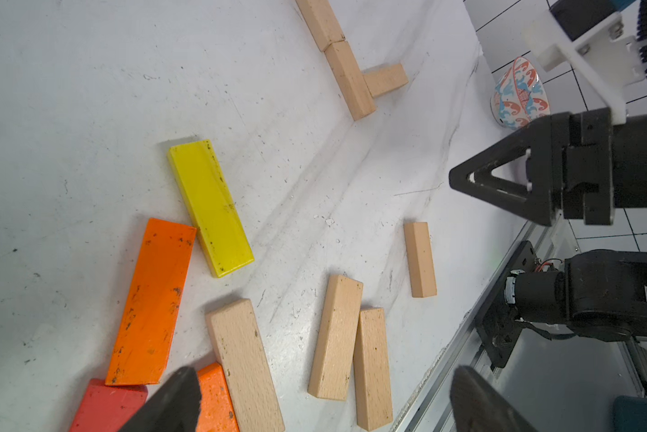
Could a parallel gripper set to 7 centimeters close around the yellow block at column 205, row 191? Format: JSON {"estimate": true}
